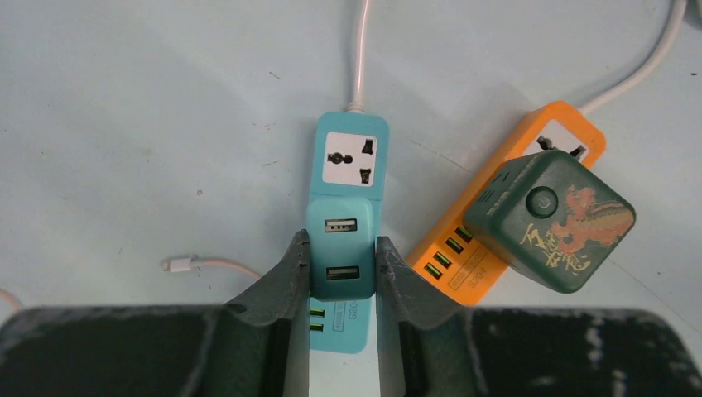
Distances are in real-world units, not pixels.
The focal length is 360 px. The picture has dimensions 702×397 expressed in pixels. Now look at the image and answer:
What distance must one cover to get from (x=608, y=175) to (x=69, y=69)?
41.6 centimetres

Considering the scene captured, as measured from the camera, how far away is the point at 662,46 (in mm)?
262

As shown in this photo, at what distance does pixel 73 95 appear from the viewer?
26.9 centimetres

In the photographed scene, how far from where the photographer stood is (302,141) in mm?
267

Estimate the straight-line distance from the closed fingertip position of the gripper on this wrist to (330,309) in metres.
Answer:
0.100

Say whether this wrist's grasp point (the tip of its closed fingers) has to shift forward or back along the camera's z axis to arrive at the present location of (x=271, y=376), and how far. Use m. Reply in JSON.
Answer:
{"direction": "back", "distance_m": 0.077}

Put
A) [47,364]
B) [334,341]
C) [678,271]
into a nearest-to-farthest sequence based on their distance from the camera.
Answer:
[47,364]
[334,341]
[678,271]

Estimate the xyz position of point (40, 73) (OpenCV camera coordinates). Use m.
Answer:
(-0.238, -0.096, 0.269)

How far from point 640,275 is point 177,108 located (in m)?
0.368

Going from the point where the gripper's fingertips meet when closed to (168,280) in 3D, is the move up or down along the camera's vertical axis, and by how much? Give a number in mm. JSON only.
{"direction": "down", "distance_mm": 42}

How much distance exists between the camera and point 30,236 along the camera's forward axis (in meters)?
0.266

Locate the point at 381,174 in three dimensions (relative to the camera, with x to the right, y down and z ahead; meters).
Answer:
(0.018, -0.016, 0.235)

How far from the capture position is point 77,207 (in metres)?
0.266

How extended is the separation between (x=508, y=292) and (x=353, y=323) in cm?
11.9

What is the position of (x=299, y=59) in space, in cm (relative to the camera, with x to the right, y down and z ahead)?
(-4.1, -10.6, 26.8)

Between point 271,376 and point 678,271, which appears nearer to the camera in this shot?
point 271,376

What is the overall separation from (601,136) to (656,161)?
7.0 cm

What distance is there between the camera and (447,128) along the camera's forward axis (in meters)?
0.266

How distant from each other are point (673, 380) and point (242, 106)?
0.276 meters

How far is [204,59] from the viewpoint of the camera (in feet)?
0.882

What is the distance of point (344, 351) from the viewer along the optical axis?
0.765ft

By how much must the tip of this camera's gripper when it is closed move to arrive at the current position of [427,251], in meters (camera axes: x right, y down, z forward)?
(0.050, 0.015, 0.083)

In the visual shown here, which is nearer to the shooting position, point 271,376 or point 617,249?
point 271,376

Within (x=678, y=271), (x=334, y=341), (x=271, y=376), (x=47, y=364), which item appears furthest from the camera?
(x=678, y=271)

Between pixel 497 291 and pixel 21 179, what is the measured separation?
1.206 feet

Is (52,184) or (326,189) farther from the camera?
(52,184)

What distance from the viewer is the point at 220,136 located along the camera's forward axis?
267 mm
